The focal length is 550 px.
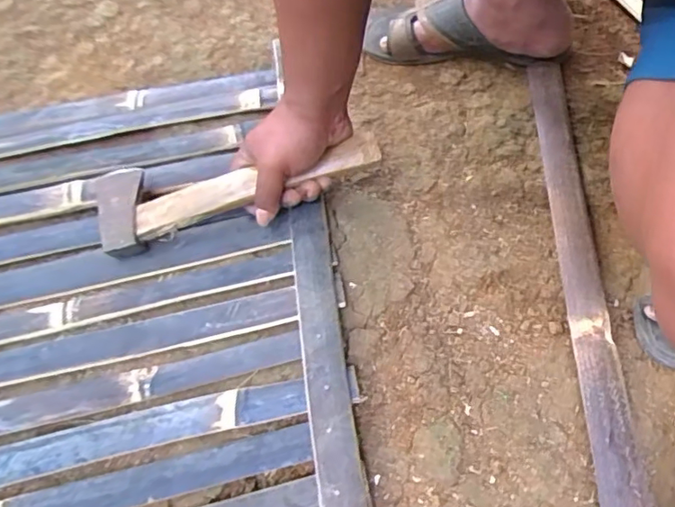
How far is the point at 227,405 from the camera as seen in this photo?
47.4 cm

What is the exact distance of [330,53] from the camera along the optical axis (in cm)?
45.1

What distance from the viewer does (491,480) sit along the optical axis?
0.423 metres

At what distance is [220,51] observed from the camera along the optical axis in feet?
2.421

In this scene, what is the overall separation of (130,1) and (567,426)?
777 mm

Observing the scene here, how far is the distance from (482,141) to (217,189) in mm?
282

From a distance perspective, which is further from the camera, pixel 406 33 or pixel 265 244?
pixel 406 33

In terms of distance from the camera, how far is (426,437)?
44.5 centimetres

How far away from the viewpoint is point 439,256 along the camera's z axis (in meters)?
0.538

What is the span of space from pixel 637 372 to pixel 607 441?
8.8cm

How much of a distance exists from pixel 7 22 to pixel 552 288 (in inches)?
30.51

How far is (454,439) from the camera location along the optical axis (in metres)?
0.439

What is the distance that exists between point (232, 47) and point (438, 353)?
0.485 metres

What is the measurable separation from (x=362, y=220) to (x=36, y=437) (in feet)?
1.051

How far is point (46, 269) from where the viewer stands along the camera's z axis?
0.588 m

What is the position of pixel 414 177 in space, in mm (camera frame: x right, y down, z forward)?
(85, -81, 586)

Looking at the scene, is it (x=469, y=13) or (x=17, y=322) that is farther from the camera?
(x=469, y=13)

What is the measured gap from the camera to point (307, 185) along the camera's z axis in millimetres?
523

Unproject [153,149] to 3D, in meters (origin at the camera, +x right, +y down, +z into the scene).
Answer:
(-0.188, -0.113, 0.641)

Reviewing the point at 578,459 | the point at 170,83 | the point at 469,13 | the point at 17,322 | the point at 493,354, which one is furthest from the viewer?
the point at 170,83

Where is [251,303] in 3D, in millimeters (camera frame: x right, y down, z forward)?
(-71, 44, 523)

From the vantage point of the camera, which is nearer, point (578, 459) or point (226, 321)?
point (578, 459)

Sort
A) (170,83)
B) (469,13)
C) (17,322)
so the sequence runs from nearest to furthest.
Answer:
(17,322) < (469,13) < (170,83)
